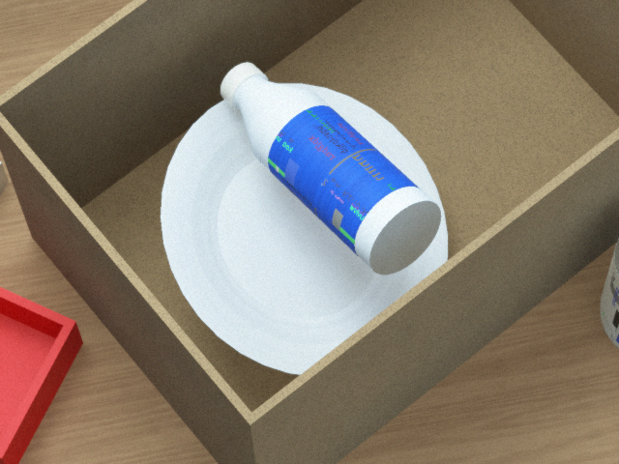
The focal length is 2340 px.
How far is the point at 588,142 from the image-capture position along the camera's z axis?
1640 mm

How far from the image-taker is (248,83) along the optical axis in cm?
152.5

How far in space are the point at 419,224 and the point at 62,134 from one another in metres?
0.24

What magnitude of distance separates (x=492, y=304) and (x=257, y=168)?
0.604ft

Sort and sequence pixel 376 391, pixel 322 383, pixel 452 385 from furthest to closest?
pixel 452 385, pixel 376 391, pixel 322 383

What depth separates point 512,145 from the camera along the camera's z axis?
1.64 meters

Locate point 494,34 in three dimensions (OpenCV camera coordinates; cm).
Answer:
(13.3, -14.2, 167.2)

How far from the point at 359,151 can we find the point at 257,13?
0.16 m

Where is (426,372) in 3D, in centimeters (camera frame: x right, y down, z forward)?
(7.7, 9.2, 153.4)

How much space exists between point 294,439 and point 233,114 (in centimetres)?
24.0

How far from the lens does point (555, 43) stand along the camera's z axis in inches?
65.29

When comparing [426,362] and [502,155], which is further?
[502,155]

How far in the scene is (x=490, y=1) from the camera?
1.68 m

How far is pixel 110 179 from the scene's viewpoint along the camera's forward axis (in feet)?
5.33

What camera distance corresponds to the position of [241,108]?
1.52 meters

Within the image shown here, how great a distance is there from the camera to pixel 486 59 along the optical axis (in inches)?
65.56

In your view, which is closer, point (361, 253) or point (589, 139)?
point (361, 253)

